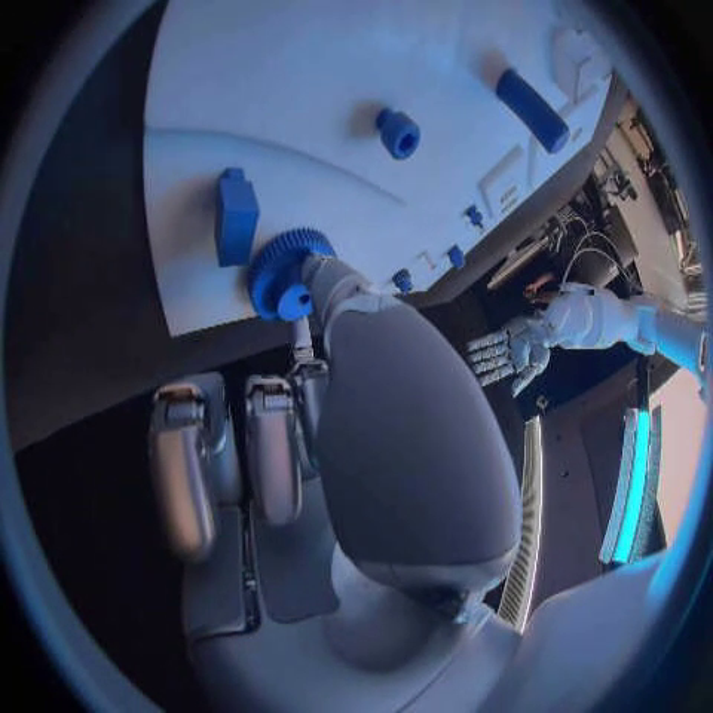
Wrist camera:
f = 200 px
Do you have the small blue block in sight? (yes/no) yes
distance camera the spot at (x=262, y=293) around 118 mm
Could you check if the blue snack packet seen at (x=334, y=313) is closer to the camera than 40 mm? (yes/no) I can't find the blue snack packet in this picture.
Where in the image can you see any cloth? This photo doesn't show any cloth.
